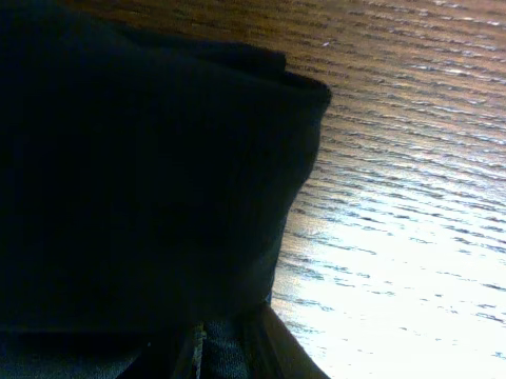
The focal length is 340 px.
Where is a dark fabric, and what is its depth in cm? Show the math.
Position in the image: (102, 143)
Edge pixels: (109, 25), (109, 332)
Size in the image = 332 − 25 = 307 px
Physical size ≈ 8.0 cm
Depth = focal length × physical size ÷ size in the image = 340 × 8.0 ÷ 307 = 8.9 cm
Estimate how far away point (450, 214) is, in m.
0.081
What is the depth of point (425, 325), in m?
0.093
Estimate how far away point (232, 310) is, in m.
0.088
